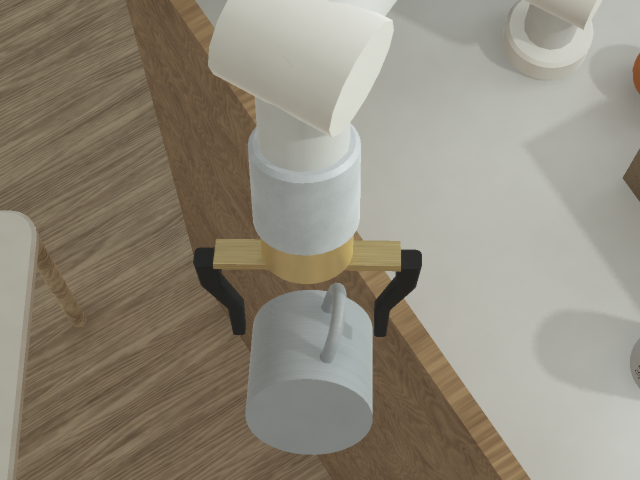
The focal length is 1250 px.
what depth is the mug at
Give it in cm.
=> 86.5 cm
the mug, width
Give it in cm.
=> 8.9 cm
